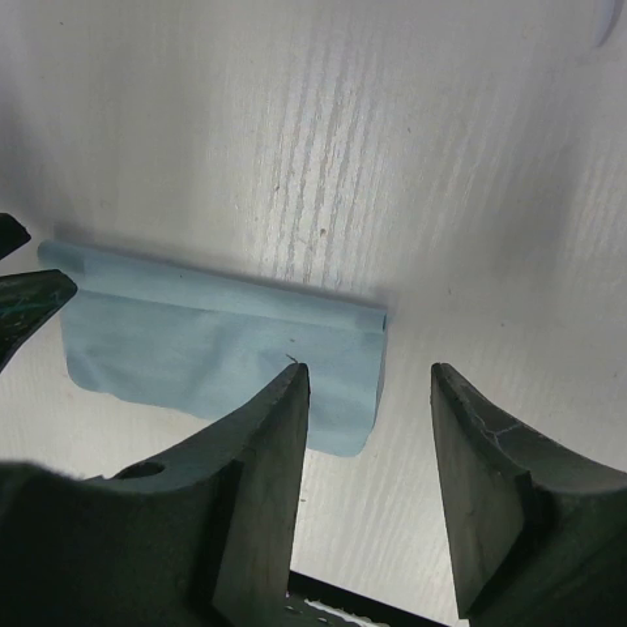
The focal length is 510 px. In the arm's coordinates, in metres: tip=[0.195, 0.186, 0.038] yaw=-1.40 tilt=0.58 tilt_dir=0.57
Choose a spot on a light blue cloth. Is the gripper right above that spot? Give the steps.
Light blue cloth: pixel (157, 333)
Going straight down, the gripper lands at: (392, 333)
Gap right in the image ≈ -0.095 m
Gap up in the image ≈ -0.009 m
Image right, in the arm's axes = (cos(yaw), sin(yaw)) = (cos(-1.40), sin(-1.40)) = (0.170, -0.985)
Image up, in the arm's axes = (-sin(yaw), cos(yaw)) = (0.985, 0.170)
Move = gap right * image right + gap up * image up = -0.095 * (0.170, -0.985) + (-0.009) * (0.985, 0.170) = (-0.025, 0.092) m
Target = tip + move = (0.195, 0.186) + (-0.025, 0.092) = (0.170, 0.278) m
Length of the move = sqrt((-0.025)^2 + 0.092^2) = 0.095 m
Lined up (within 0.02 m)? 0.095 >= 0.02, so no
